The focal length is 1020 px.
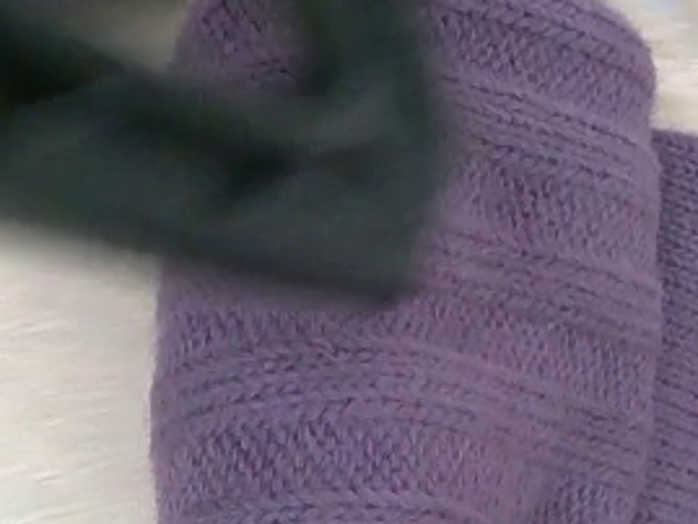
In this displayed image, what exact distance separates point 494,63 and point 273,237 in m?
0.027

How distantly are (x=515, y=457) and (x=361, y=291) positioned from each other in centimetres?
1.9

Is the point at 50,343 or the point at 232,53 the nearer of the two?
the point at 232,53

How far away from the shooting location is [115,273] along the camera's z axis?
126 mm

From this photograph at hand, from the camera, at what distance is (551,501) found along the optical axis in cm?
9.0

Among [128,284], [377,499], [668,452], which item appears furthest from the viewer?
[128,284]

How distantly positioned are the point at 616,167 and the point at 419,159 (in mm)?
21

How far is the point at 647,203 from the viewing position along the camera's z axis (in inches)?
3.84

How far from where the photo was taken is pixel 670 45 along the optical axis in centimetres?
14.5

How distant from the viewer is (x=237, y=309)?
8.2cm

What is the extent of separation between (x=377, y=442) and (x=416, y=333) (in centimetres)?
1.0

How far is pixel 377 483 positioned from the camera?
0.255ft

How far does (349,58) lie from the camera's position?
3.44 inches

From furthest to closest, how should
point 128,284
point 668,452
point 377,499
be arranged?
point 128,284 → point 668,452 → point 377,499

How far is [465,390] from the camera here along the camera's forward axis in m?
0.084

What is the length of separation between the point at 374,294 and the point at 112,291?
5.2cm

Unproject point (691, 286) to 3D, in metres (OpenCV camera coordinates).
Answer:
(0.037, 0.003, 0.111)

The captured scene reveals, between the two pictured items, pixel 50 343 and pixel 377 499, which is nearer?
pixel 377 499

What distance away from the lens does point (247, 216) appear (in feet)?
0.267

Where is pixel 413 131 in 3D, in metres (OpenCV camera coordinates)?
(0.005, -0.011, 0.088)

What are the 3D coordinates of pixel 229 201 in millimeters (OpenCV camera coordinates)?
(-9, -5, 81)

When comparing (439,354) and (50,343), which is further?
(50,343)
